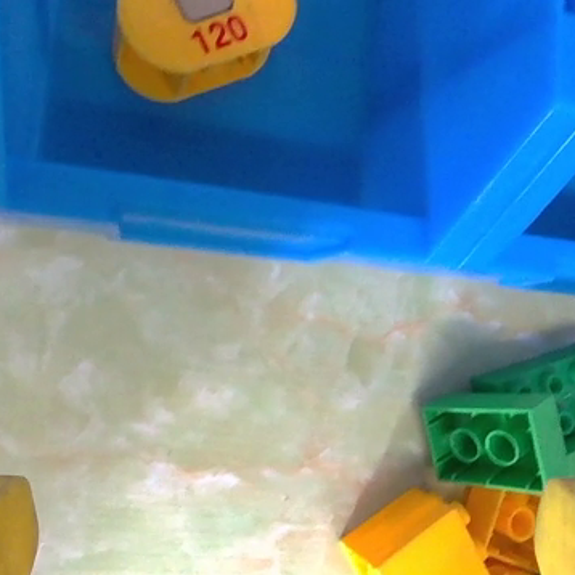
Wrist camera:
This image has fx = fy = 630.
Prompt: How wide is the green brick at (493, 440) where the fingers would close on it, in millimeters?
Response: 35

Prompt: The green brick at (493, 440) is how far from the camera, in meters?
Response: 0.239

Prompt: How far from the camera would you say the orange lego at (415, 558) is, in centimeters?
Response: 22.5

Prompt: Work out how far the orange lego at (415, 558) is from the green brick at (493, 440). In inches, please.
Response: 2.1

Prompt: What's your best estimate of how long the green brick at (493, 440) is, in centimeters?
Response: 5.1

